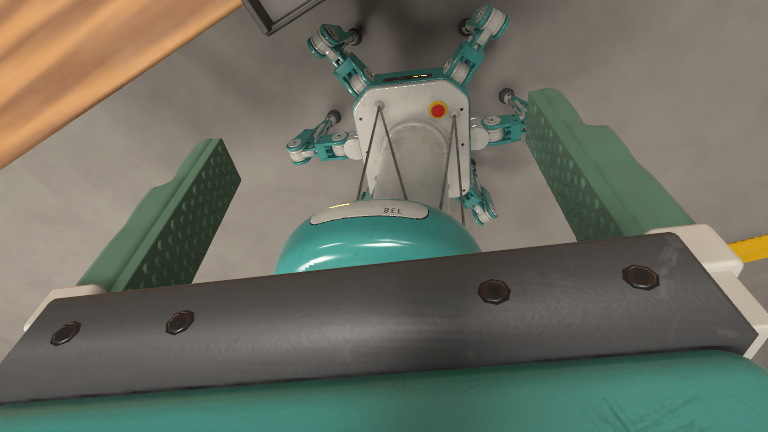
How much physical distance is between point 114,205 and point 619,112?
6.408ft

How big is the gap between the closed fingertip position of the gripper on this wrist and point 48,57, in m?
0.56

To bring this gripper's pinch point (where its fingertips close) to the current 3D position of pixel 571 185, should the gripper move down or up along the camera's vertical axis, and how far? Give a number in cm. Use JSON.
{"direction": "down", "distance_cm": 2.1}

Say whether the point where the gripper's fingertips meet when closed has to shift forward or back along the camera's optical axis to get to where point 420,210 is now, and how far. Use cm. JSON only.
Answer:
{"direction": "forward", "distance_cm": 44.6}

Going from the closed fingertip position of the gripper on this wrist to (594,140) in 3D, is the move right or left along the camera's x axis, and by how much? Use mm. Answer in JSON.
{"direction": "right", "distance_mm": 60}

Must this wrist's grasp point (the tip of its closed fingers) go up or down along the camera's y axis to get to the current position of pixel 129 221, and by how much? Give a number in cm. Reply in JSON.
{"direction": "down", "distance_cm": 3.0}

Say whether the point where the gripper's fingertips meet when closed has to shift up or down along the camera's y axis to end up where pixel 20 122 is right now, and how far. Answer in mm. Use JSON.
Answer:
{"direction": "up", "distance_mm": 102}

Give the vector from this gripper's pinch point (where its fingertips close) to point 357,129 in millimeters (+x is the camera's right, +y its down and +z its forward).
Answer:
(-66, -199, 907)

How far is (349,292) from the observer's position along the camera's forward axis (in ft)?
0.21

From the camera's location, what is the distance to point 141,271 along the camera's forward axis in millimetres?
101

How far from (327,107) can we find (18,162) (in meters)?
1.31

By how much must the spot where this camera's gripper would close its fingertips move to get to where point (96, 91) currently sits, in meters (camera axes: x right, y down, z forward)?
(-0.367, -0.132, 0.368)

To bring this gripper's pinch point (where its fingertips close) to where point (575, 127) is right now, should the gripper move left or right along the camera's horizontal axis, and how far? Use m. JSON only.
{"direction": "right", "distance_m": 0.058}

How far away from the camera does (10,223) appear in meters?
1.84

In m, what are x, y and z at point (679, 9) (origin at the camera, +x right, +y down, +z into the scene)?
(0.777, -0.543, 1.056)

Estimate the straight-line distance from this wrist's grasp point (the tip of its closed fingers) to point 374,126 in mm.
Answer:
815

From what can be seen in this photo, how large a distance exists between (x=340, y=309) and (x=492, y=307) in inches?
0.90

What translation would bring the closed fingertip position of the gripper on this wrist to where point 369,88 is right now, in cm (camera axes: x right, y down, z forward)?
(-3.2, -28.7, 84.3)

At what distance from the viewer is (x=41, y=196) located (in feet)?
5.62

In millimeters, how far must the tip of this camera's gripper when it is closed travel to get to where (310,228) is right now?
472
